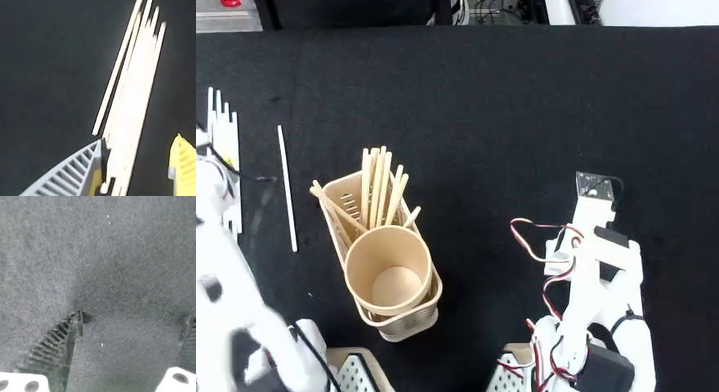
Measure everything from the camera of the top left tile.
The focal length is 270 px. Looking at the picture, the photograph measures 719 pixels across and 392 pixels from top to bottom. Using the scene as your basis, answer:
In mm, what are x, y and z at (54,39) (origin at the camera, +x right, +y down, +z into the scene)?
(-52, -69, 334)

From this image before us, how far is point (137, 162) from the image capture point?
10.00 inches

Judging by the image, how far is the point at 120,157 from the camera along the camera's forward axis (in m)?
0.258

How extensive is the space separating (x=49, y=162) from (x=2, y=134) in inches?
2.41

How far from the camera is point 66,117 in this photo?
28.8 centimetres

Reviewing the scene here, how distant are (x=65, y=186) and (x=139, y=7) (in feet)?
0.920

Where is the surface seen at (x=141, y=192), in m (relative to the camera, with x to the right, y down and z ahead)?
(0.039, 0.085, 0.241)

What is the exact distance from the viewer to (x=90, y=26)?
1.096ft

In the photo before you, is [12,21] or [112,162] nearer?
[112,162]

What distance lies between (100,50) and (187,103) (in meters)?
0.115

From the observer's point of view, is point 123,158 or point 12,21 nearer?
point 123,158

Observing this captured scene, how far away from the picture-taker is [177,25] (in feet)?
1.029

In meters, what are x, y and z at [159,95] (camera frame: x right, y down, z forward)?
(0.064, -0.002, 0.279)

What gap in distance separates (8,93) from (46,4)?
0.129m

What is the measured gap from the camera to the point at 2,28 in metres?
0.354

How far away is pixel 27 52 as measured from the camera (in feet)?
1.090

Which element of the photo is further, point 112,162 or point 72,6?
point 72,6

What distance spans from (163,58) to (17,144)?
0.178 m

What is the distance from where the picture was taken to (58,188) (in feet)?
0.316

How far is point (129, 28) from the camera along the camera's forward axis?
322 millimetres

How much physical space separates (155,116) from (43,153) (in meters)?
0.116
